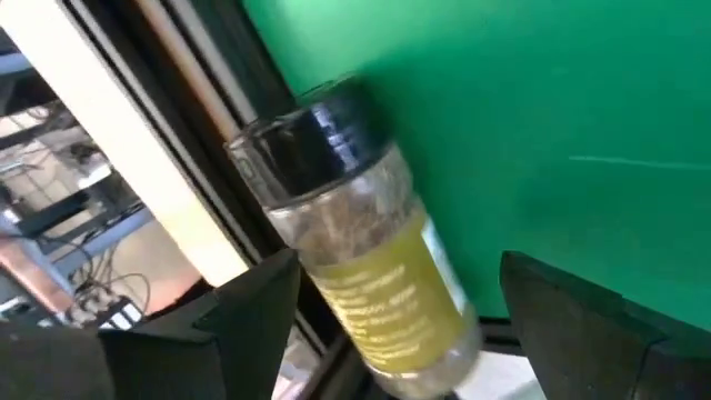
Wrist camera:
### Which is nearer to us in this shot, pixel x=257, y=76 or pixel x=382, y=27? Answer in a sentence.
In the comparison between pixel x=257, y=76 and pixel x=382, y=27, the closer to the camera is pixel x=382, y=27.

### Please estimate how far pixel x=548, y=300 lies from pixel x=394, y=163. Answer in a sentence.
A straight line from pixel x=548, y=300 to pixel x=394, y=163 would be 5.1 cm long.

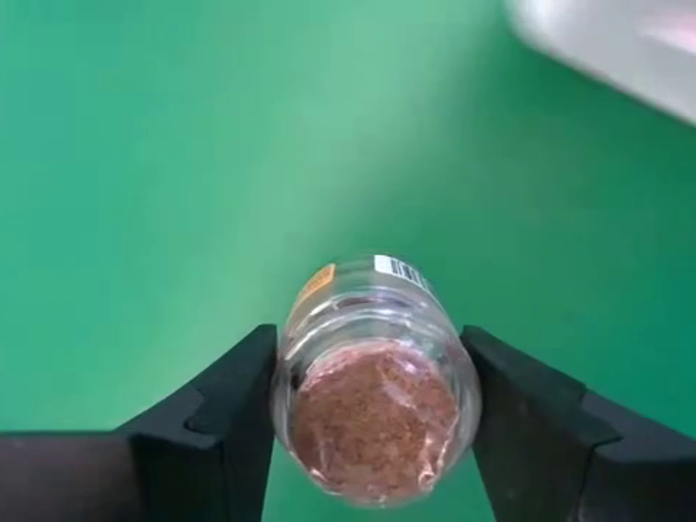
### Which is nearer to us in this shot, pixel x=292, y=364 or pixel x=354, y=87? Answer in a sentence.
In the comparison between pixel x=292, y=364 and pixel x=354, y=87, the closer to the camera is pixel x=292, y=364.

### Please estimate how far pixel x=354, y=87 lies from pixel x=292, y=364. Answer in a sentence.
A straight line from pixel x=354, y=87 to pixel x=292, y=364 would be 13.9 cm long.

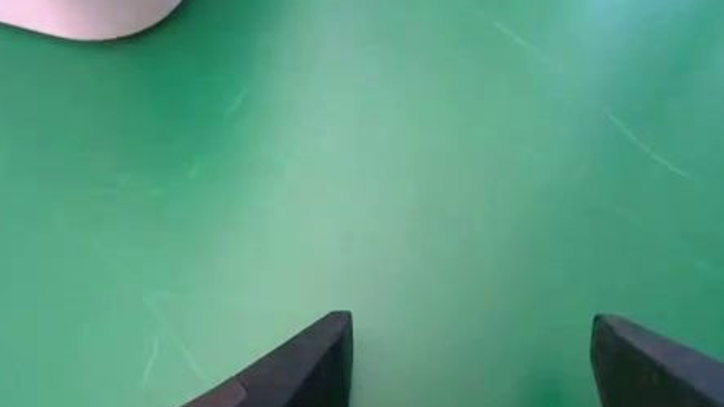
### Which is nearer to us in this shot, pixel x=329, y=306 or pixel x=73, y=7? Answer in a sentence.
In the comparison between pixel x=329, y=306 and pixel x=73, y=7, the closer to the camera is pixel x=329, y=306.

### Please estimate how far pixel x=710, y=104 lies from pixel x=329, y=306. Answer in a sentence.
A straight line from pixel x=710, y=104 to pixel x=329, y=306 would be 13.4 cm long.

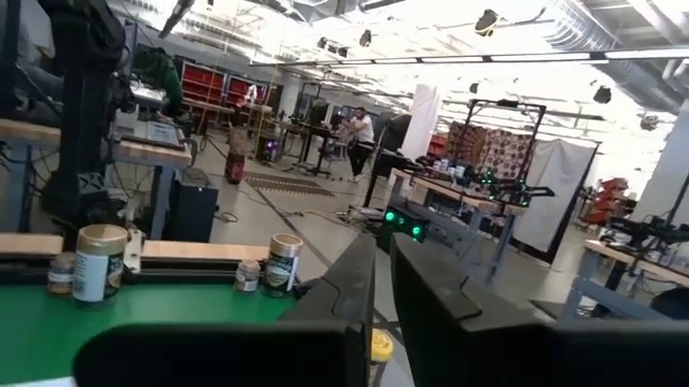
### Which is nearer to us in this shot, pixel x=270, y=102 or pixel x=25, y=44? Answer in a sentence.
In the comparison between pixel x=270, y=102 and pixel x=25, y=44, the closer to the camera is pixel x=25, y=44.

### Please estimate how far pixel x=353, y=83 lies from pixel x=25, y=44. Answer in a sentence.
A straight line from pixel x=353, y=83 to pixel x=25, y=44 would be 440.4 cm long.

